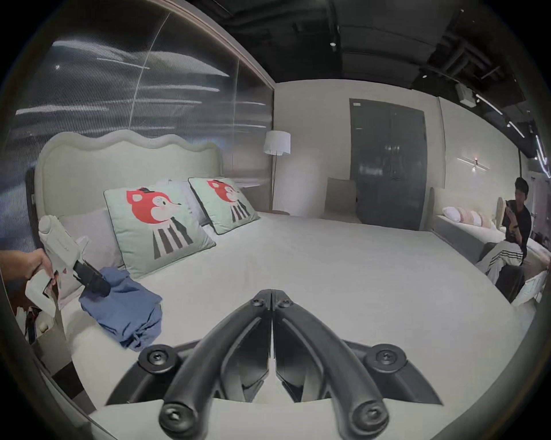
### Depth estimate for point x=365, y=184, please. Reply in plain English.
I'd say 2.41 m.

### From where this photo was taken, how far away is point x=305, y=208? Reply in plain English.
Close to 2.81 m.

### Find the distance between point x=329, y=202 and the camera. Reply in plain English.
About 1.92 m.

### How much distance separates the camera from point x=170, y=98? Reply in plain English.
0.83 m from the camera.

